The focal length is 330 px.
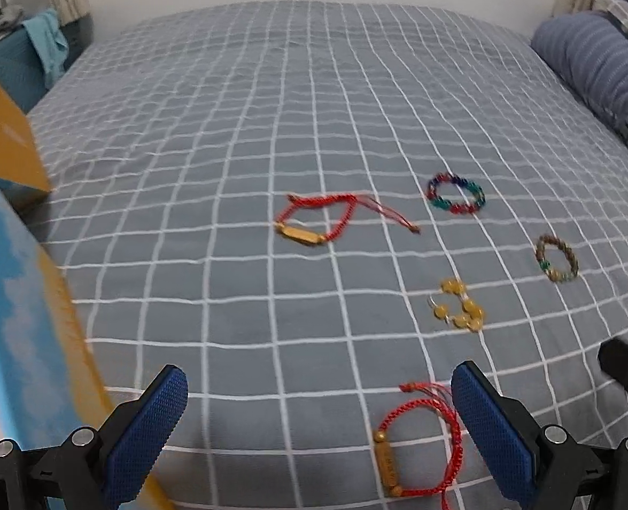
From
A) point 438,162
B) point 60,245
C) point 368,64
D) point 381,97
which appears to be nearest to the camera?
point 60,245

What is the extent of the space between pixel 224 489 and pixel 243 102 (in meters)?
0.486

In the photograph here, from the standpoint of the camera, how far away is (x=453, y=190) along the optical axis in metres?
0.324

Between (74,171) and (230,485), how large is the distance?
43.1 centimetres

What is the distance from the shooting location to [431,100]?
1.588 feet

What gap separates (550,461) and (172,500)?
0.643 feet

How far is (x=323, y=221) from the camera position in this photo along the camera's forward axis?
285 mm

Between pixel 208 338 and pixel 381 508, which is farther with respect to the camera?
pixel 208 338

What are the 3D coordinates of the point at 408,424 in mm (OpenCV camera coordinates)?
(60, 106, 180)

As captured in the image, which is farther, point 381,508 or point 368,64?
point 368,64

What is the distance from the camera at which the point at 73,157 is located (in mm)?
380

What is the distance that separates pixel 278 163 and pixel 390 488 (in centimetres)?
31.4

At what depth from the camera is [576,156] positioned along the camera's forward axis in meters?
0.421

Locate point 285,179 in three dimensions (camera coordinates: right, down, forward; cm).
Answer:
(-2.8, -7.6, 32.3)

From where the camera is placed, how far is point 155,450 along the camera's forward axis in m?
0.078

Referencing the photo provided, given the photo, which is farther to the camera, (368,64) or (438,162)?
(368,64)

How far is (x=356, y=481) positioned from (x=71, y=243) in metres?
0.328

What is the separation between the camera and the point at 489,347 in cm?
20.9

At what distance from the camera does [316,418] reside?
18.2cm

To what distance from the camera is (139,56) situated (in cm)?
65.5

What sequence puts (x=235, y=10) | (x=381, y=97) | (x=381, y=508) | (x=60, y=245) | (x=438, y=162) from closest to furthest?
1. (x=381, y=508)
2. (x=60, y=245)
3. (x=438, y=162)
4. (x=381, y=97)
5. (x=235, y=10)

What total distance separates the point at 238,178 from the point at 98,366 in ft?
0.728

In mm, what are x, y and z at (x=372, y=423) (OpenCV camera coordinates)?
(36, 103, 181)
